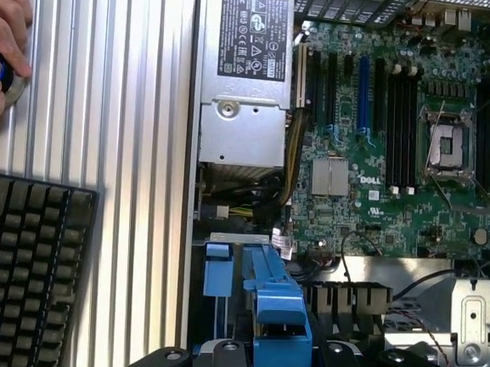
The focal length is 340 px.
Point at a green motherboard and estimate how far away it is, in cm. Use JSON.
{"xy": [434, 215], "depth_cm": 41.2}
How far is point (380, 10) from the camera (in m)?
0.38
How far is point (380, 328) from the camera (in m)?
0.32
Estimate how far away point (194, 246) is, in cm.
24.7
